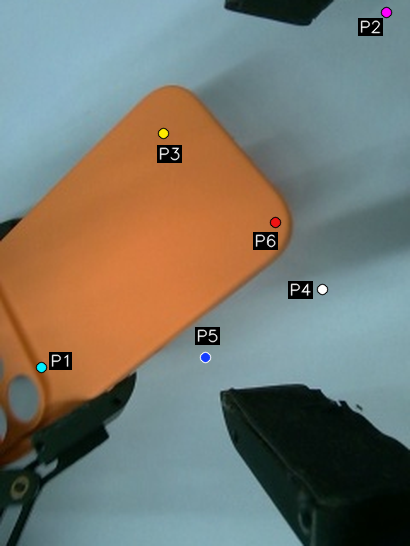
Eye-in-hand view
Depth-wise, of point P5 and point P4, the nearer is point P4.
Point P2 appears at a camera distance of 0.140 metres.
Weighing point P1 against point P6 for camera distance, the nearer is point P6.
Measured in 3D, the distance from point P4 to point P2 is 0.115 metres.
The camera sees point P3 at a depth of 0.126 metres.
